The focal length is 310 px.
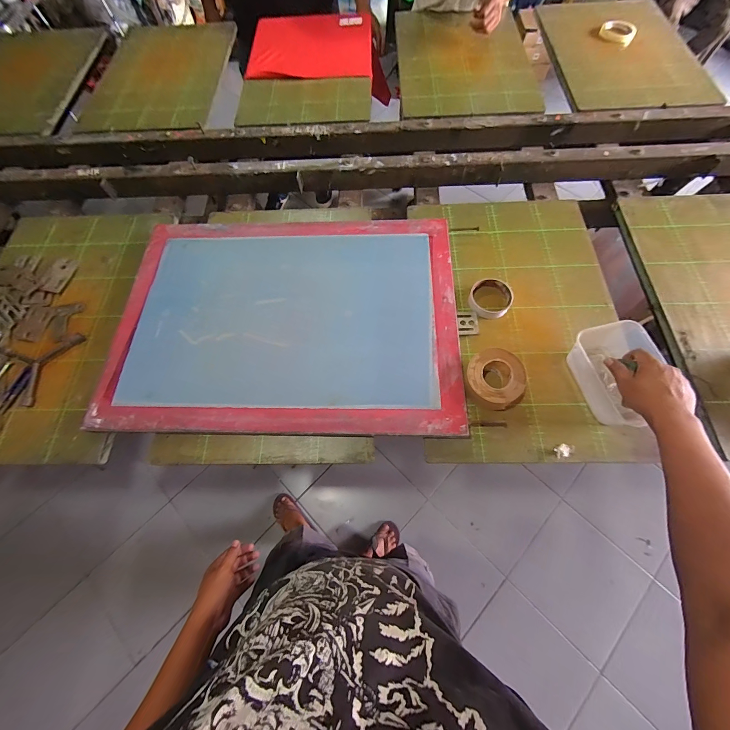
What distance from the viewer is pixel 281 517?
1323mm

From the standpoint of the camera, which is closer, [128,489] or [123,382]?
[123,382]

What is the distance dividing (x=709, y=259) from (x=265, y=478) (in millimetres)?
1579

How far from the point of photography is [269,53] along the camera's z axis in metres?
1.051

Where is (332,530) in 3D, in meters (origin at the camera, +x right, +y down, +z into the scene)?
(-0.137, 0.695, 1.314)

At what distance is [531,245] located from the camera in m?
0.701

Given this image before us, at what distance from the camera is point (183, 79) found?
1.015m

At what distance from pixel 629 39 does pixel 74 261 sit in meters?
1.698

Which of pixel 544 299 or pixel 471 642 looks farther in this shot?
pixel 471 642

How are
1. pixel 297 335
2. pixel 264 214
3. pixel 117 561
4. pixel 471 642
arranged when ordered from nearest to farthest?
pixel 297 335 → pixel 264 214 → pixel 471 642 → pixel 117 561

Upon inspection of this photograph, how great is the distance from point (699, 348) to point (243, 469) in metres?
1.502

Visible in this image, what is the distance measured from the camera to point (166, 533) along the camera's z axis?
4.396ft

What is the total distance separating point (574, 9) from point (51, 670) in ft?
9.998

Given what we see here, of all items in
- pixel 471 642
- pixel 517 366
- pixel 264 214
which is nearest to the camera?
pixel 517 366

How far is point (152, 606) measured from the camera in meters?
1.287

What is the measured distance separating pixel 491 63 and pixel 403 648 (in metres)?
1.442

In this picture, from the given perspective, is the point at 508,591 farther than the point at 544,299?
Yes

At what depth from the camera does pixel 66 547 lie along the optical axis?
4.767ft

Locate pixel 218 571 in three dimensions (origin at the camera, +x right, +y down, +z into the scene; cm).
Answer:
(-23.6, 33.2, 50.4)

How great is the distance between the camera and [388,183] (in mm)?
788

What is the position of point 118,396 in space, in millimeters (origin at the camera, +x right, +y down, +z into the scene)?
(-449, 58, 570)

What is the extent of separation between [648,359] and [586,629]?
1216mm

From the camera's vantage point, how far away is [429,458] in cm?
54.0
